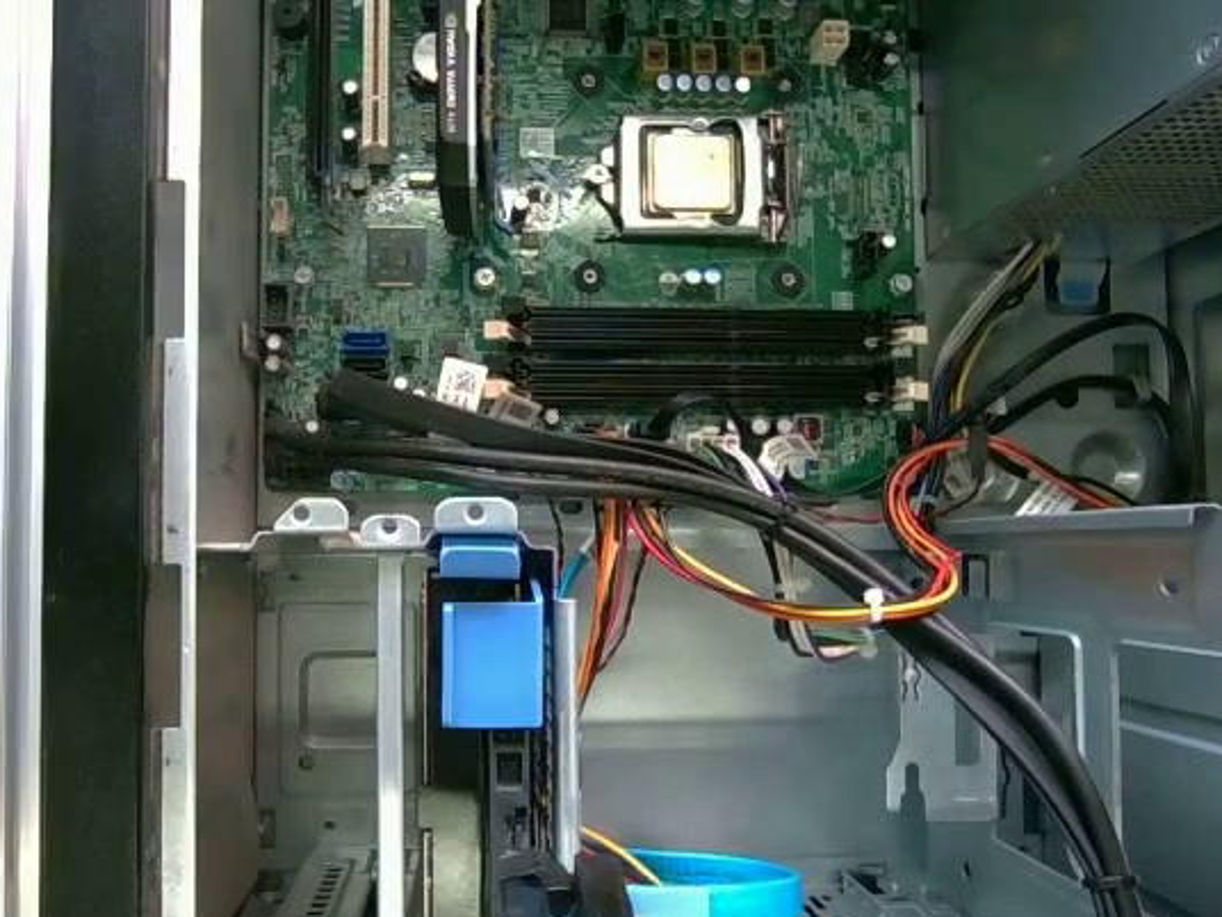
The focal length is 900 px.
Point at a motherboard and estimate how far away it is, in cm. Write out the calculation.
Position in the image: (575, 197)
Endpoints: (265, 226), (913, 226)
Size in pixels = 913 - 265 = 648 px
True size ≈ 24.4 cm
Distance = focal length * true size / size in pixels = 900 * 24.4 / 648 = 33.9 cm
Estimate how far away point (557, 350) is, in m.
0.327
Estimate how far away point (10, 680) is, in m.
0.337
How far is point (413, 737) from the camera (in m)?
0.193
